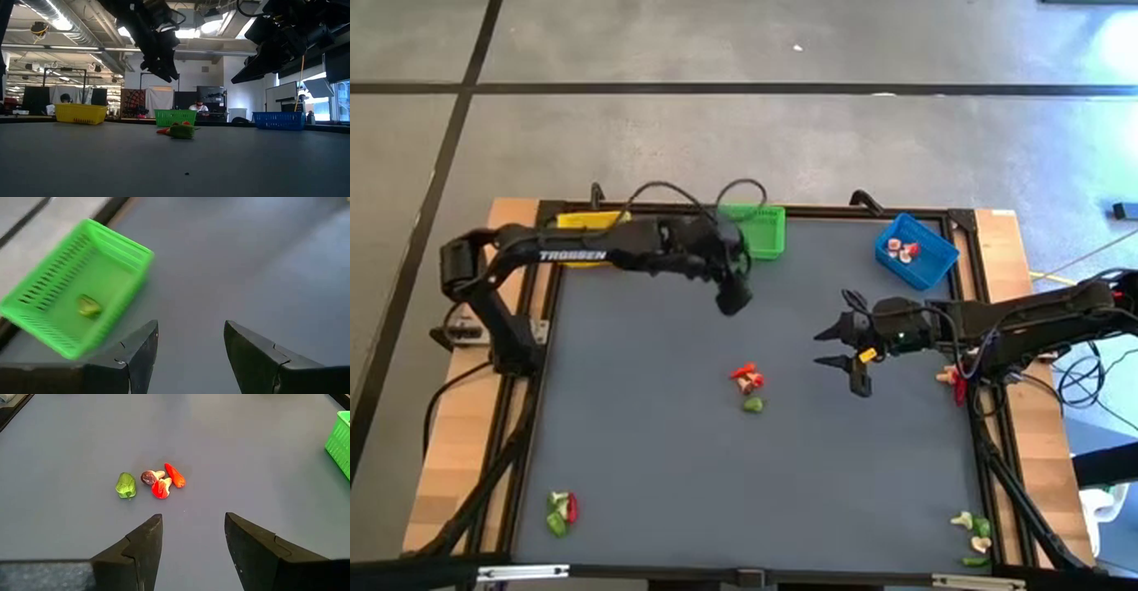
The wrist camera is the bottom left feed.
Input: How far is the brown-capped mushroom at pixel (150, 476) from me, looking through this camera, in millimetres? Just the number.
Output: 251
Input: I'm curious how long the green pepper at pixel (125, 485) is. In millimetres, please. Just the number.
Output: 38
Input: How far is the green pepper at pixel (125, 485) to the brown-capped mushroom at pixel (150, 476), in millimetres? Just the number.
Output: 35
